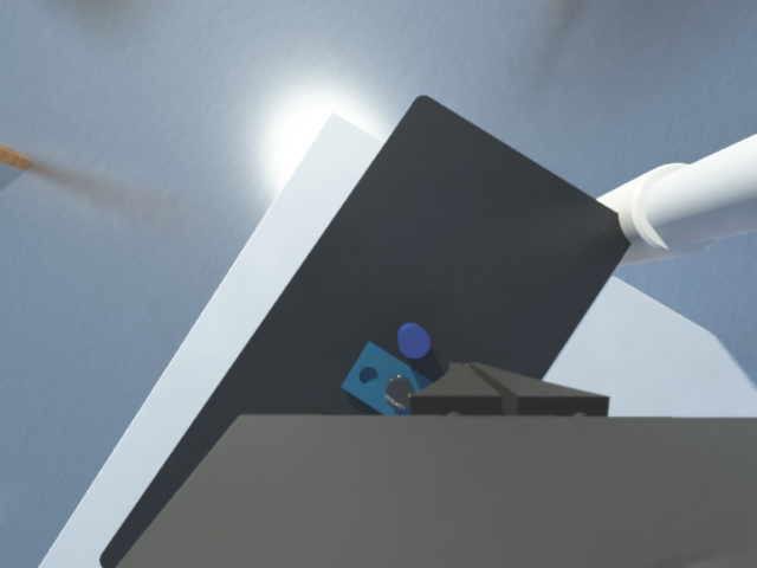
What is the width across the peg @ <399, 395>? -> 1.0 inches
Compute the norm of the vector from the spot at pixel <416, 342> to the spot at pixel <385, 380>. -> 2.6 inches
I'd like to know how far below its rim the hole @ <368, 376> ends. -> 0.3 inches
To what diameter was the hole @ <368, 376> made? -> 0.7 inches
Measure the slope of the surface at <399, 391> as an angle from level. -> 0 deg
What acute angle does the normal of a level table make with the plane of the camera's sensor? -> 85 deg
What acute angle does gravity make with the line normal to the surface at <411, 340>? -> 0 deg
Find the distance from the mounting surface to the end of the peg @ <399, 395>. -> 0.9 inches
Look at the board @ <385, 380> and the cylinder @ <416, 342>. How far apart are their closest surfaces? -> 0.5 inches
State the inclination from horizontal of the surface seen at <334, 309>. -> 0 deg
